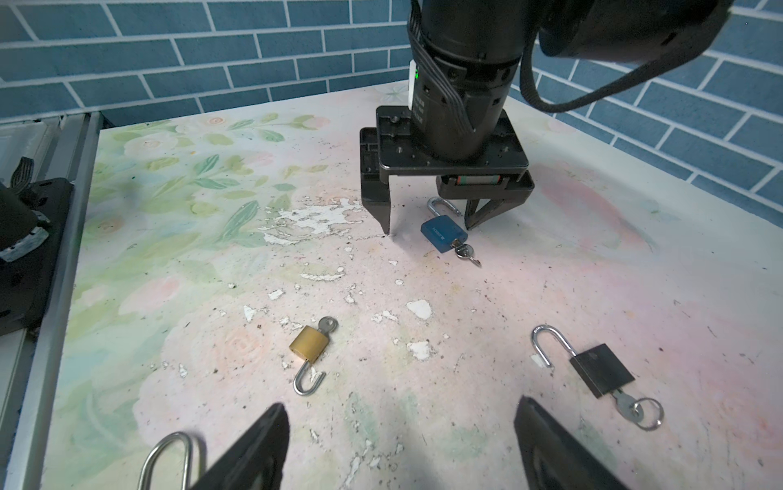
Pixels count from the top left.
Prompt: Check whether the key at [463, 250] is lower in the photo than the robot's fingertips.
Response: no

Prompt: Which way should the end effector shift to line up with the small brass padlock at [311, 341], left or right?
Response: left

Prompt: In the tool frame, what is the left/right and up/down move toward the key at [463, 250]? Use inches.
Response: 2.8 right, 1.4 down

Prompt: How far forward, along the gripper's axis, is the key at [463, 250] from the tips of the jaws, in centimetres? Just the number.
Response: 19.4

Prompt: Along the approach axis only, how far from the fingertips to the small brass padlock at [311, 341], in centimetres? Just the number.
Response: 9.5

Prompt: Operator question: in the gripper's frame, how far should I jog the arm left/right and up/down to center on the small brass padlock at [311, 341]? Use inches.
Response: 2.5 left, 2.2 down

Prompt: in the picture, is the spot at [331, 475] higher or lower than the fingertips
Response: lower

